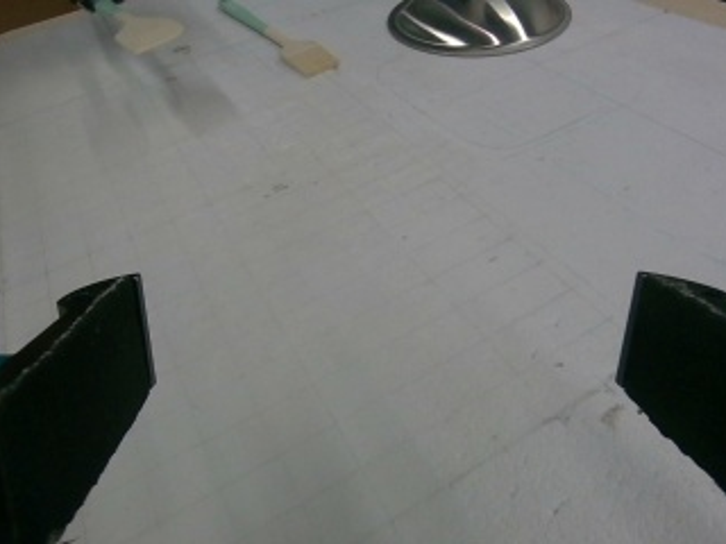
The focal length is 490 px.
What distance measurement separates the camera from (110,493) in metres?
0.173

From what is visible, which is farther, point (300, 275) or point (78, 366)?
point (300, 275)

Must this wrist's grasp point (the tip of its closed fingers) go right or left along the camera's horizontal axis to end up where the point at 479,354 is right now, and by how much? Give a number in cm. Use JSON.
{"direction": "right", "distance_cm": 4.5}

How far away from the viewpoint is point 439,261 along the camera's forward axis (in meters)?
0.237

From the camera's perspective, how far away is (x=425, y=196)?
0.270 meters

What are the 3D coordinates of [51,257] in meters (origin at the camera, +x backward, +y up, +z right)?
(-0.261, 0.008, -0.173)

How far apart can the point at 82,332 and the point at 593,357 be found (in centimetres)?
18.4

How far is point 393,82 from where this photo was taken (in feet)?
1.168

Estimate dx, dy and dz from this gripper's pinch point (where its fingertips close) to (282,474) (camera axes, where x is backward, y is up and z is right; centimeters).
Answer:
(-6.1, -6.6, -3.0)

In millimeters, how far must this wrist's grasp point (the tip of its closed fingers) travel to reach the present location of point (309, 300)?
118

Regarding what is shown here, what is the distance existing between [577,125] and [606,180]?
0.053 m

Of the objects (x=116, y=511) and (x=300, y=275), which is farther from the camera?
(x=300, y=275)

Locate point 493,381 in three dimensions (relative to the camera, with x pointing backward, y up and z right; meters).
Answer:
(-0.193, -0.042, 0.050)

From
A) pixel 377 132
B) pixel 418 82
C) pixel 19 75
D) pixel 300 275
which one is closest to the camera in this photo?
pixel 300 275

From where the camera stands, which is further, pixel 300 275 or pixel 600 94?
pixel 600 94

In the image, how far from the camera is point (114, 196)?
293mm

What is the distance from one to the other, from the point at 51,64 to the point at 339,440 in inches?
18.02

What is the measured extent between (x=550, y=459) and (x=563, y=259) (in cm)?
9.6

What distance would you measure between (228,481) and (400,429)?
6.5 centimetres

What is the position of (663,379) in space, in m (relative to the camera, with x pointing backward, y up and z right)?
(-0.083, -0.018, 0.049)

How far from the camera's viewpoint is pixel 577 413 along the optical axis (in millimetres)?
182

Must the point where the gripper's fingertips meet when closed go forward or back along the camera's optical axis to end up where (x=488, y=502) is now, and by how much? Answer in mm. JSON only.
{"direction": "forward", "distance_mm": 52}

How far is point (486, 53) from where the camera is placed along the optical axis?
0.370 m

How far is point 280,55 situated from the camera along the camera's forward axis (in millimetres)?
398

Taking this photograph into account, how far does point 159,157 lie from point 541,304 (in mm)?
249

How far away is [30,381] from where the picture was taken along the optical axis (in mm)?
59

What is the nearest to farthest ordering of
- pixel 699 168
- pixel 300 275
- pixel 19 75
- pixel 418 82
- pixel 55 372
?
pixel 55 372 < pixel 300 275 < pixel 699 168 < pixel 418 82 < pixel 19 75
